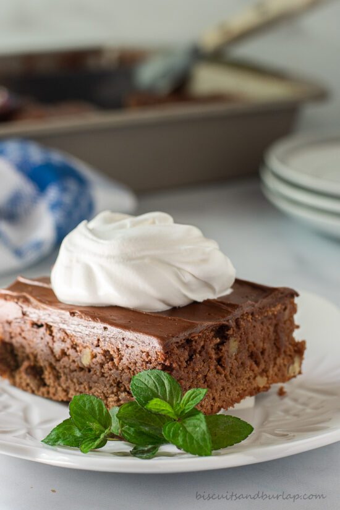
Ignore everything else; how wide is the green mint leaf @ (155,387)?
0.7 in
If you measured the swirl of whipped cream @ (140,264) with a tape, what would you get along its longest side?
2.7 in
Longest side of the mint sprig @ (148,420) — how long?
2.8 in
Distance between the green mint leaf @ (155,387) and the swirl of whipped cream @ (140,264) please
2.1 in
